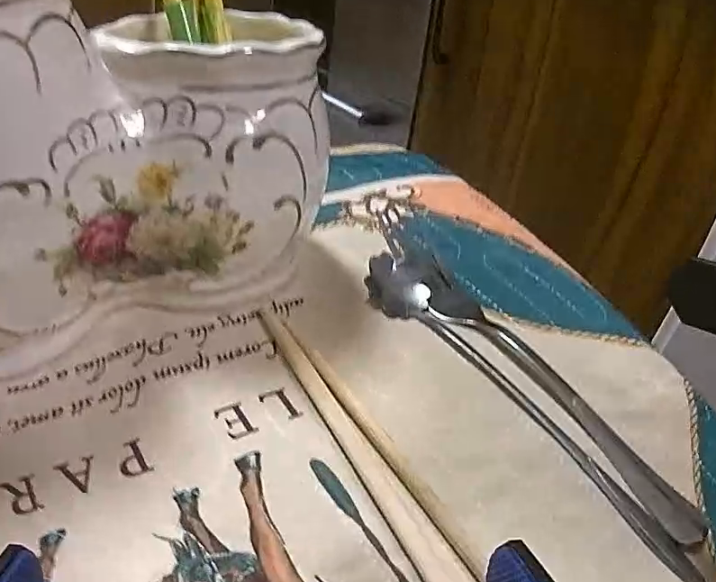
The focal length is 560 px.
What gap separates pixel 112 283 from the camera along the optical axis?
0.170 meters

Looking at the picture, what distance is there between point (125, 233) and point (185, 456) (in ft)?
0.228

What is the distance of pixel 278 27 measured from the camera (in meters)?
0.194

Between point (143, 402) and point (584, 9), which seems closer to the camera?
point (143, 402)

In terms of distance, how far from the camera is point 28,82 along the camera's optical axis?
113 millimetres

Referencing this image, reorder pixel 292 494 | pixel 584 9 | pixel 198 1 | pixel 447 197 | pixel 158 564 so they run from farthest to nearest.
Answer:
pixel 584 9 > pixel 447 197 > pixel 198 1 > pixel 292 494 > pixel 158 564

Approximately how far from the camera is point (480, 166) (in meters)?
0.646

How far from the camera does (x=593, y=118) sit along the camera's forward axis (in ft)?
1.650

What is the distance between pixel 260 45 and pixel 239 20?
65 mm

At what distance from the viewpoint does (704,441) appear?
0.188 meters

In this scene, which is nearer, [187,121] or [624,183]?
[187,121]

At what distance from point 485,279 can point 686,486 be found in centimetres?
12.4

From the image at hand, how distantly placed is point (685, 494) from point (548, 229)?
1.478 feet

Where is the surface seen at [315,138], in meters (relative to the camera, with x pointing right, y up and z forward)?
(-0.013, 0.051, 0.179)

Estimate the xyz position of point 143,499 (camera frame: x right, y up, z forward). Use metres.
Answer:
(-0.056, -0.054, 0.130)

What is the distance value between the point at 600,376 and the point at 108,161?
0.192 metres

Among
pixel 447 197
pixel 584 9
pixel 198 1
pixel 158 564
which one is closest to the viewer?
pixel 158 564

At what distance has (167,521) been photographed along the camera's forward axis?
0.127m

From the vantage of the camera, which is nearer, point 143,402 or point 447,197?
point 143,402

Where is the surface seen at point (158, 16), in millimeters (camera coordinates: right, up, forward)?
(-71, 111, 188)

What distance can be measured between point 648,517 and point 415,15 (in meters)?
0.653

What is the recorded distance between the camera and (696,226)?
17.18 inches

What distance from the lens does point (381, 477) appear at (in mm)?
152
